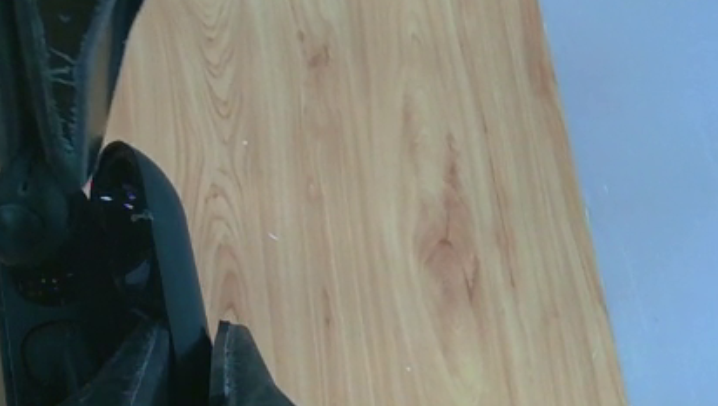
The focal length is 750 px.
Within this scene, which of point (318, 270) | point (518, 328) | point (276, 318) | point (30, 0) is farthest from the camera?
point (518, 328)

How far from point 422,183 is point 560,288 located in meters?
0.140

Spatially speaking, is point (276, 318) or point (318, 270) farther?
point (318, 270)

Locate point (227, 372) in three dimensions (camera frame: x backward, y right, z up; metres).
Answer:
(-0.110, -0.020, -0.025)

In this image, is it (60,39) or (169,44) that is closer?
(60,39)

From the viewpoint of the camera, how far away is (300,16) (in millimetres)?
550

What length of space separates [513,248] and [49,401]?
0.497 m

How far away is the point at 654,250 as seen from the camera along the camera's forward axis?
23.90 inches

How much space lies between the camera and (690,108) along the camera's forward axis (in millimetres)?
595

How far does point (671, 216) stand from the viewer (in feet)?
1.962

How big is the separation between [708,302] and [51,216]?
1.741ft

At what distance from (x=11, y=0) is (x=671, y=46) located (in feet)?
1.948

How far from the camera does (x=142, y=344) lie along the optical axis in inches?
4.84

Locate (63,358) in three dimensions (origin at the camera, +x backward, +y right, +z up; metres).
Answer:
(-0.131, -0.055, -0.029)

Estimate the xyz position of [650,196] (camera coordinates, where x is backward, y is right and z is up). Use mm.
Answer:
(-613, 213, 3)

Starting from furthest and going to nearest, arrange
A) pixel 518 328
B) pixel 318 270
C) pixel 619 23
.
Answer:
pixel 619 23, pixel 518 328, pixel 318 270

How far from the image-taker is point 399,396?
0.490 metres

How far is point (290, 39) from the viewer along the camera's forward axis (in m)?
0.538

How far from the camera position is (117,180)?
14.5cm

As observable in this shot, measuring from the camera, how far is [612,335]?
624 millimetres

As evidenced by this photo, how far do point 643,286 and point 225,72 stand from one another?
354mm

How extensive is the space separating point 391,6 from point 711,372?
35.0 cm

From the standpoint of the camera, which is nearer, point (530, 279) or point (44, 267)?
point (44, 267)
